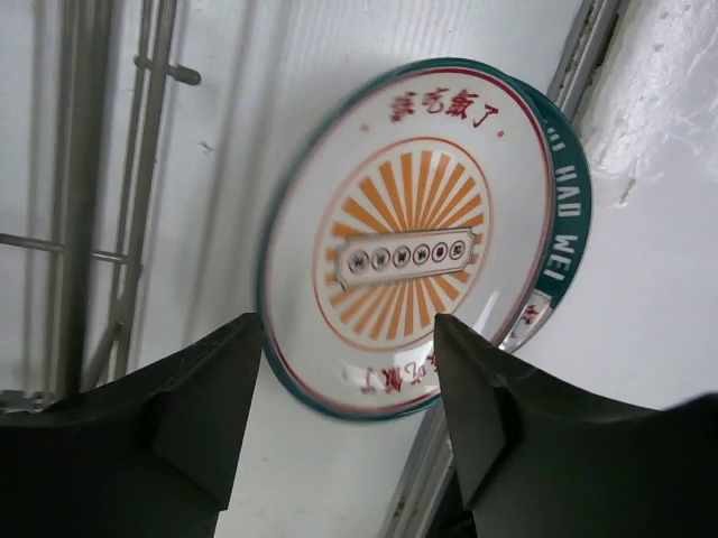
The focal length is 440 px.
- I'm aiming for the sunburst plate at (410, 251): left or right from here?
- right
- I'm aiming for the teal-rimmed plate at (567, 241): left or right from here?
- right
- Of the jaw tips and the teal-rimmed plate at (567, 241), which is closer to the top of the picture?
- the teal-rimmed plate at (567, 241)
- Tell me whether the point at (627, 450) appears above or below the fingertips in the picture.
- below
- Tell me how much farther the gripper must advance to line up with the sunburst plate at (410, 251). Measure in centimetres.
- 8.1 cm
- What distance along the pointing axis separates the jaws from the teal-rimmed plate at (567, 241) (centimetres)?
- 11.3 cm
